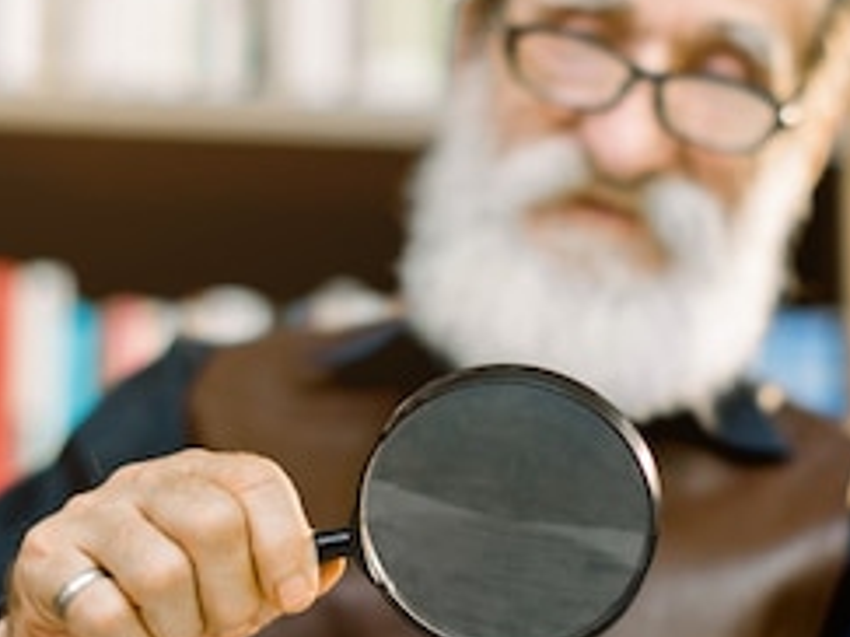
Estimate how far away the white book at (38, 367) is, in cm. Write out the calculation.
Edge pixels: (45, 261), (39, 466)
Real size ≈ 16.7 cm
Size in pixels = √((45 - 39)² + (466 - 261)²) = 205 px
Focal length ≈ 2240 px
Distance = focal length × real size / size in pixels = 2240 × 16.7 / 205 = 182.5 cm
